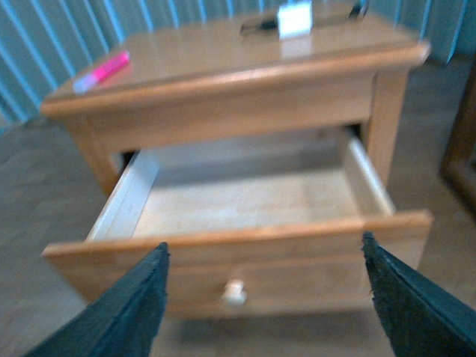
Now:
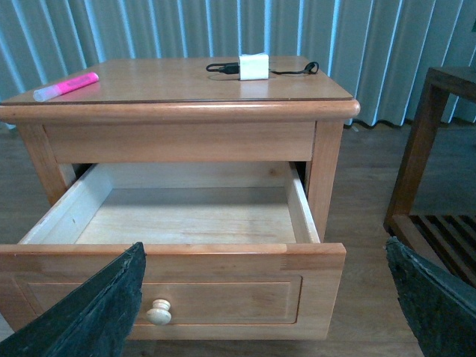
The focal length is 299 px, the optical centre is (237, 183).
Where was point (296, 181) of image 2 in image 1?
[353, 143]
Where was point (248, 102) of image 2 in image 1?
[297, 63]
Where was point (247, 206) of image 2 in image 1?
[298, 175]
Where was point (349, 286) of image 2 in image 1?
hidden
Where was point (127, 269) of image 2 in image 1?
on the gripper
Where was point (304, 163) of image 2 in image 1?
[361, 121]
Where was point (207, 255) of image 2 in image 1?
[279, 237]
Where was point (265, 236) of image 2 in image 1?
[323, 204]
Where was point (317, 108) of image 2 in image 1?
[377, 59]
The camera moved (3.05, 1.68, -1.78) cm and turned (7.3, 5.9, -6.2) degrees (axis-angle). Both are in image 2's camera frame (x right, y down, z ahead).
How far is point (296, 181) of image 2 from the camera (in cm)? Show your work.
Match in image 1: (353, 143)
Lens distortion: small
Without the rotation = (353, 143) rotated by (-7.3, -5.9, 6.2) degrees = (320, 193)
Disparity in x = 320 - 296 = 24 px
Pixels from centre = 320 - 237 = 83 px
Depth = (focal length * move right - pixels from centre * move ahead) / disparity = (299 * 3.05 - 83 * (-1.78)) / 24 = (911.95 - (-147.74)) / 24 = 1059.69 / 24 = 44.2 cm
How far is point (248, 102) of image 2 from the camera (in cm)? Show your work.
Match in image 1: (297, 63)
Lens distortion: small
Without the rotation = (297, 63) rotated by (-7.3, -5.9, 6.2) degrees = (274, 112)
Disparity in x = 274 - 248 = 26 px
Pixels from centre = 274 - 237 = 37 px
Depth = (focal length * move right - pixels from centre * move ahead) / disparity = (299 * 3.05 - 37 * (-1.78)) / 26 = (911.95 - (-65.86)) / 26 = 977.81 / 26 = 37.6 cm
